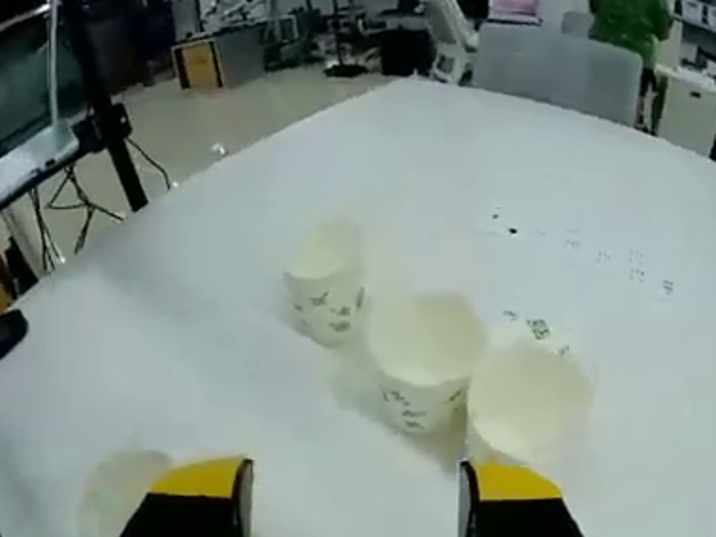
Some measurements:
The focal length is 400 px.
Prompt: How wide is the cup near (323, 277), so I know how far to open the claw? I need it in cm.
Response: About 6cm.

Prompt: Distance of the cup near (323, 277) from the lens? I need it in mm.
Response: About 280mm.

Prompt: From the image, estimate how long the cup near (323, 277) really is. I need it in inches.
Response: About 4in.

